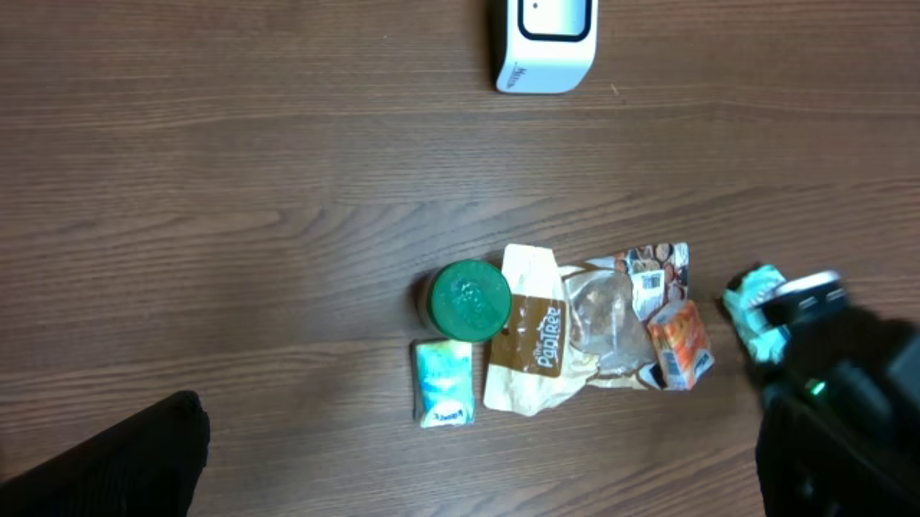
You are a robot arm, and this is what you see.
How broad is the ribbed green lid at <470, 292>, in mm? 66
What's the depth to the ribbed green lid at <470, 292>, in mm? 370
